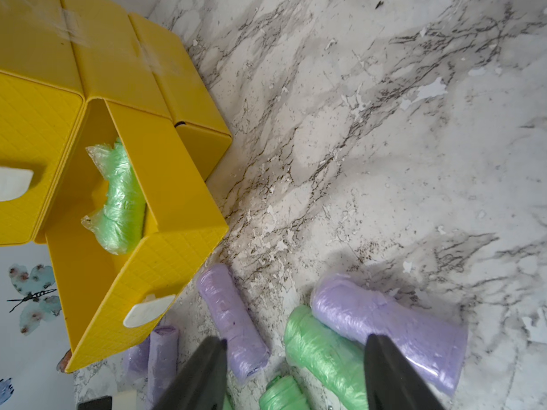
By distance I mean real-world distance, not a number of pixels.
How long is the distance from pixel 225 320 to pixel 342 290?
0.137m

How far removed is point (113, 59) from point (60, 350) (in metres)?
0.707

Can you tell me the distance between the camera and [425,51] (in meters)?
0.213

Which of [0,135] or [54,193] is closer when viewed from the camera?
[0,135]

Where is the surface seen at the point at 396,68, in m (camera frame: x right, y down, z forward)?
(0.098, -0.102, 0.228)

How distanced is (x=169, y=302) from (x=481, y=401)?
23.6 centimetres

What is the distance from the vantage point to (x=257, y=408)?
0.320 metres

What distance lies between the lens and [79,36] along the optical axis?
0.275 metres

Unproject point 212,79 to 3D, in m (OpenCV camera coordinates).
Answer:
(-0.079, -0.155, 0.388)

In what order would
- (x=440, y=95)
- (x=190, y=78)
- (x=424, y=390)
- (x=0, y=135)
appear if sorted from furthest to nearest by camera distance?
(x=190, y=78) → (x=0, y=135) → (x=440, y=95) → (x=424, y=390)

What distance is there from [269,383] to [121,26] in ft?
1.264

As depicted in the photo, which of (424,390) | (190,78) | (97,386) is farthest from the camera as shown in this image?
(97,386)

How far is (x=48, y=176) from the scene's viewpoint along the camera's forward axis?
0.279m

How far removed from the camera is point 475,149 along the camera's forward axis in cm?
19.2

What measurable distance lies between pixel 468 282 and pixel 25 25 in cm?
37.4

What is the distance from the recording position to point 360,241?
24.6 cm

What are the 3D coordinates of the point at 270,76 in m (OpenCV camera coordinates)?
(-0.002, -0.130, 0.318)

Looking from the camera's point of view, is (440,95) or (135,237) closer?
(440,95)

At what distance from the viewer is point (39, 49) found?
0.764ft

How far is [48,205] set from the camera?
304mm

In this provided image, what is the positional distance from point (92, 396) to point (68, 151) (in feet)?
1.706

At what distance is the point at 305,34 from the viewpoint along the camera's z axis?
288 mm

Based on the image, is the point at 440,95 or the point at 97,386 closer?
the point at 440,95
